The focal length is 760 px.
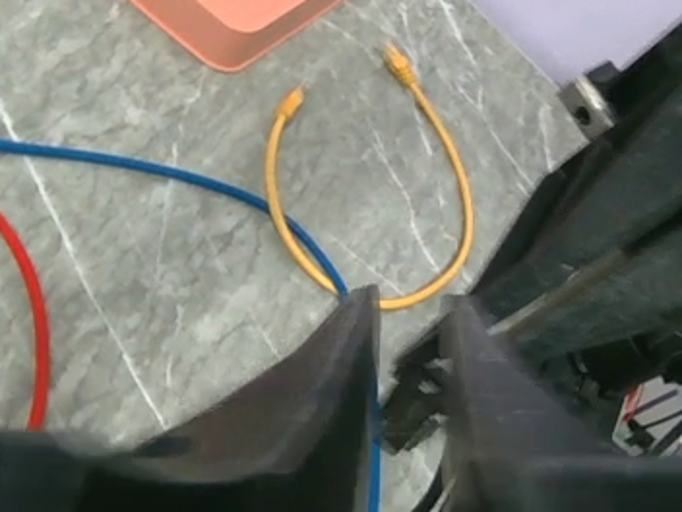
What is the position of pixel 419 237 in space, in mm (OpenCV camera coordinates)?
(56, -13, 538)

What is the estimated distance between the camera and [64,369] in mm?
396

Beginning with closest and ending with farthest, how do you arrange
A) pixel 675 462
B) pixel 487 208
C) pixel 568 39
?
pixel 675 462 → pixel 487 208 → pixel 568 39

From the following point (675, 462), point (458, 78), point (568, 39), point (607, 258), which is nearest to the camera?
point (675, 462)

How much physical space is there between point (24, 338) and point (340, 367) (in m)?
0.32

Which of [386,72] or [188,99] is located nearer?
[188,99]

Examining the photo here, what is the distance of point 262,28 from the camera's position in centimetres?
50.6

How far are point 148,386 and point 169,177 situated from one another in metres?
0.13

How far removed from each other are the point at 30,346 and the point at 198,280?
0.309ft

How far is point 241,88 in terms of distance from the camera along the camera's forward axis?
20.49 inches

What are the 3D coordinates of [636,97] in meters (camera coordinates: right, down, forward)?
(0.079, -0.042, 0.193)

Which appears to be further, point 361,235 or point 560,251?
point 361,235

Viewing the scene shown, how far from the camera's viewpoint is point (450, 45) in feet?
2.13

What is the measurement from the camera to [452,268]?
53.3 cm

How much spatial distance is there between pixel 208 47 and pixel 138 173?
10.6 centimetres

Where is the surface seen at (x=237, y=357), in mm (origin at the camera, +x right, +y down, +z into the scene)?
(-57, 57, 439)

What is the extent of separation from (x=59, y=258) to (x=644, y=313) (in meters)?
0.34

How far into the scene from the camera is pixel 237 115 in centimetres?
51.0

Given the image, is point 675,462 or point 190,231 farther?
point 190,231

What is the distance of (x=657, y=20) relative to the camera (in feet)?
2.15

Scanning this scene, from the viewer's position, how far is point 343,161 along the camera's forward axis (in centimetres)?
53.5

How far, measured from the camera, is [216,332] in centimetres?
44.0

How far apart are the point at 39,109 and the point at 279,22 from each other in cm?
16.8
